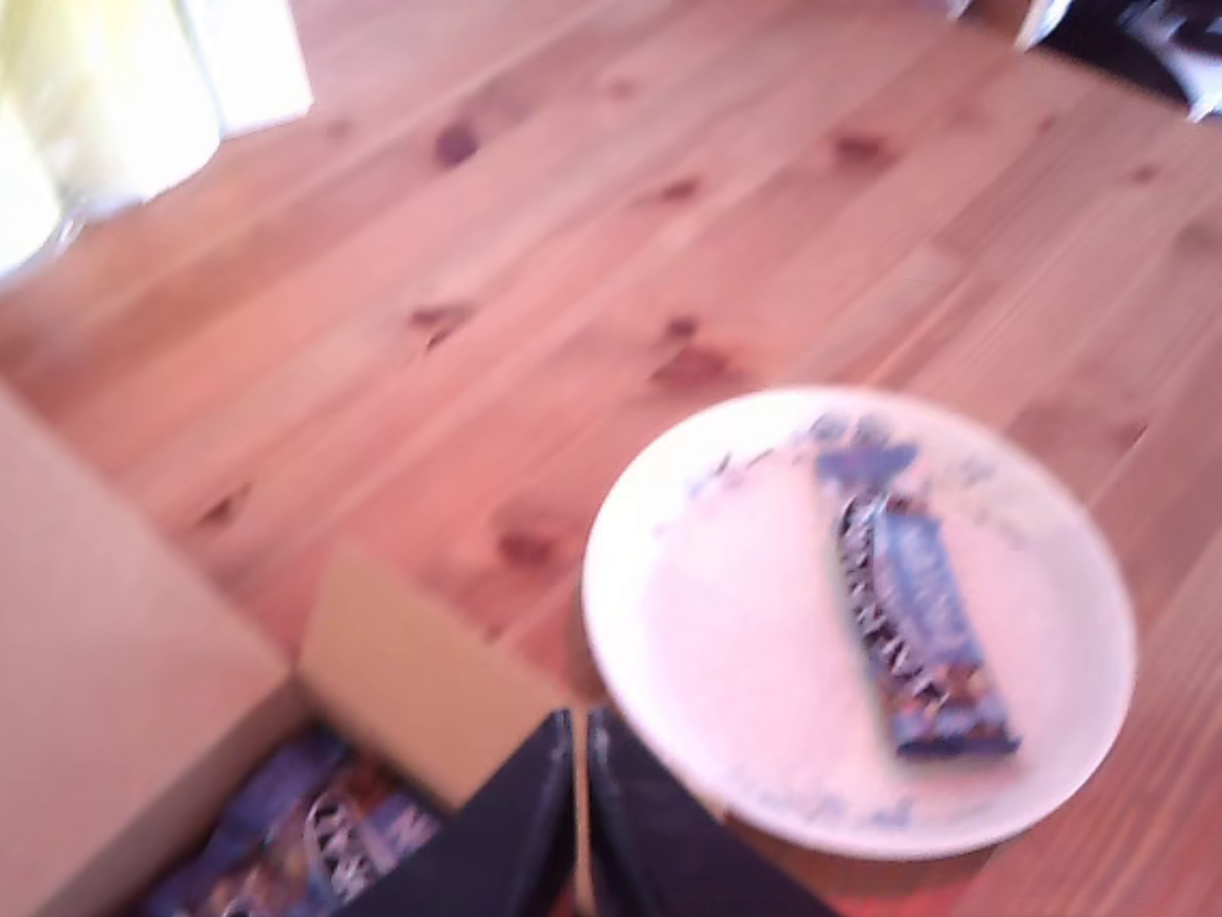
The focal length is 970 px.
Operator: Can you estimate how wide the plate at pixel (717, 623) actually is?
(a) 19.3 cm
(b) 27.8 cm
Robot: (a) 19.3 cm
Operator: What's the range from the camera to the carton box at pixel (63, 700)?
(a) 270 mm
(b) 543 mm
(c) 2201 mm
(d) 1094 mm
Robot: (a) 270 mm
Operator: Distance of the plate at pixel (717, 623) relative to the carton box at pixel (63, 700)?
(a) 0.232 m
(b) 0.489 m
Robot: (a) 0.232 m
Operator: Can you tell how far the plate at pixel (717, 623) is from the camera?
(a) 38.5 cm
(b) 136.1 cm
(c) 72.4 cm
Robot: (a) 38.5 cm
